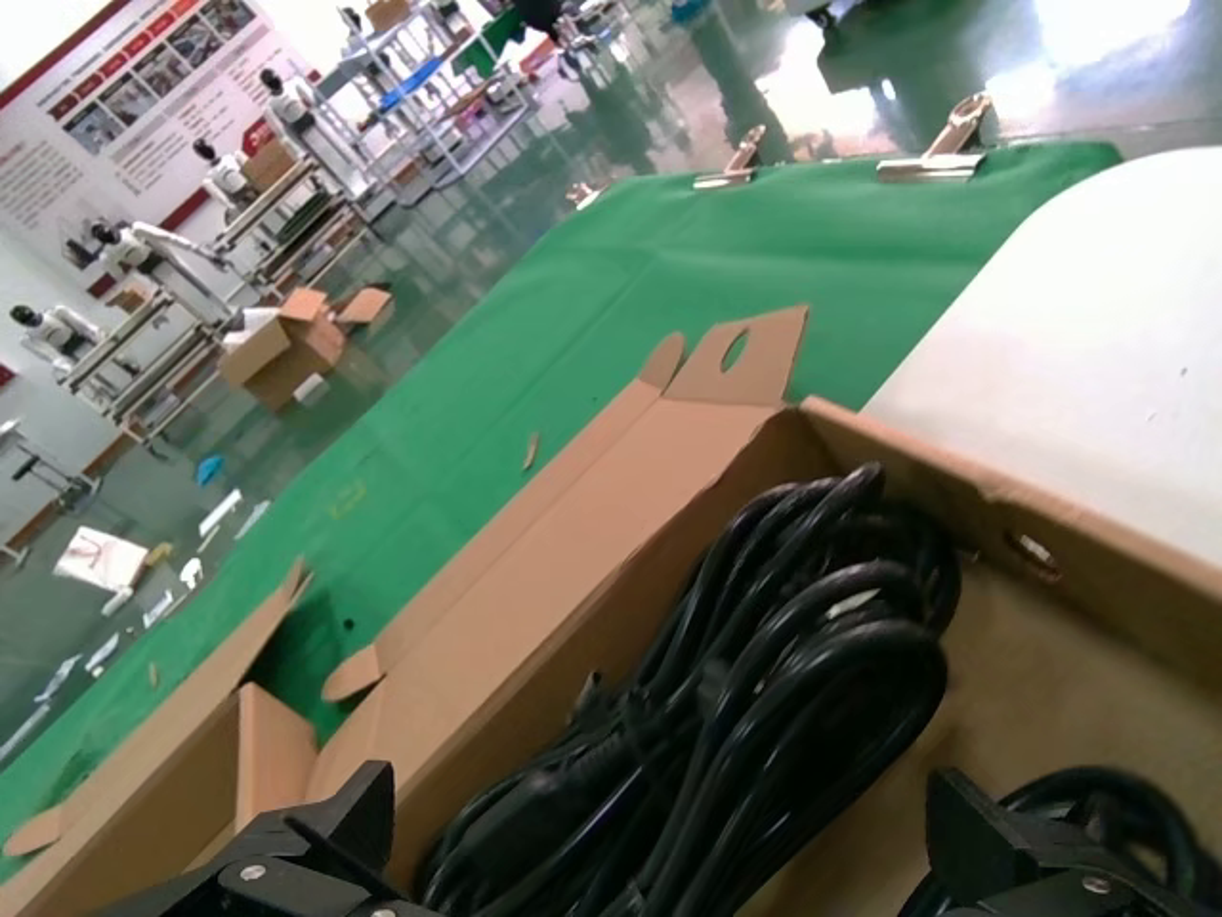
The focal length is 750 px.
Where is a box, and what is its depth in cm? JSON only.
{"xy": [298, 344], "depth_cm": 405.3}
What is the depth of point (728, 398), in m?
0.340
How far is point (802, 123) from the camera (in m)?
2.806
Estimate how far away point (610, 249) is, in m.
0.693
